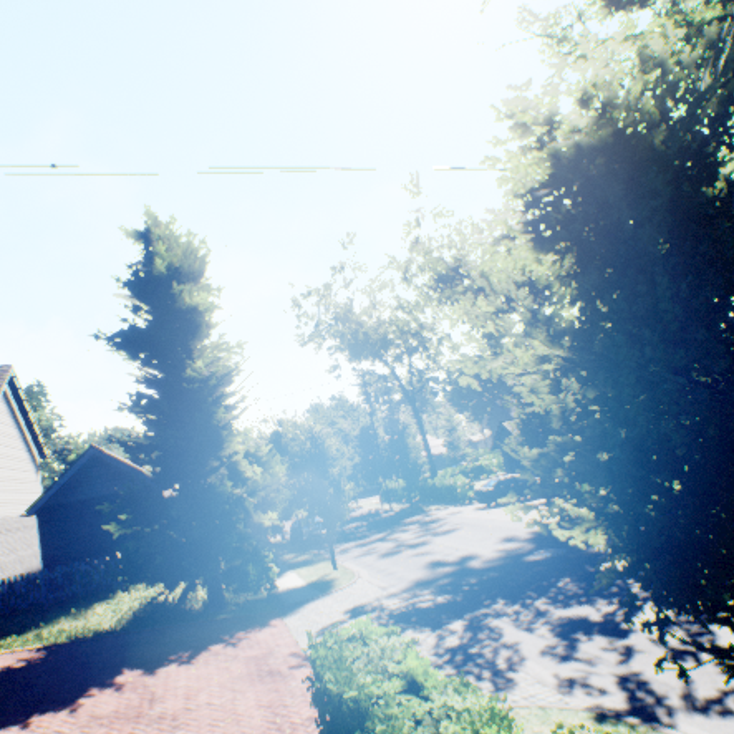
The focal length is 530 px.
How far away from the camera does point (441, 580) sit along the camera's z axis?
16823mm

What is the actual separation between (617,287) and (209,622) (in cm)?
1604

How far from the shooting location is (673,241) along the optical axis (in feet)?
14.4

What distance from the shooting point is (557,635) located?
422 inches

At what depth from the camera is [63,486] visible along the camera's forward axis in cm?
2188

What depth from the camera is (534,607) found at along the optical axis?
12694mm

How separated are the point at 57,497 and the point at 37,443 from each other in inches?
419

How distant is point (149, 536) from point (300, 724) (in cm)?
951

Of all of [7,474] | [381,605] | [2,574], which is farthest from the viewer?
[7,474]

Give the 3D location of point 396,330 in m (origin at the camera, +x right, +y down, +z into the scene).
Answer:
(2.63, -3.26, 50.27)

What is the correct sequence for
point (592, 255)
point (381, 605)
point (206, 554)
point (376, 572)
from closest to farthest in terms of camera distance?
point (592, 255)
point (381, 605)
point (206, 554)
point (376, 572)

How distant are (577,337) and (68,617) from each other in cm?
1959

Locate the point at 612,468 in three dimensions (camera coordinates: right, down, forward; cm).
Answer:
(190, 81, 426)

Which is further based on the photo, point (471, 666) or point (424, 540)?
point (424, 540)

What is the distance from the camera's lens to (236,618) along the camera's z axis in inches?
638

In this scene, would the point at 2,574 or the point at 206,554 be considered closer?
the point at 206,554

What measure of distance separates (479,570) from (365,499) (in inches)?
1804

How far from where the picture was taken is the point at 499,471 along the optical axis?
59.7 m

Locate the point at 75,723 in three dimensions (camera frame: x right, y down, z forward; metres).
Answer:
(-5.41, 6.61, 9.19)

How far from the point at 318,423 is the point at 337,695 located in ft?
53.1

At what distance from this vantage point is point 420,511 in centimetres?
3746

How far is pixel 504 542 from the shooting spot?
21175mm
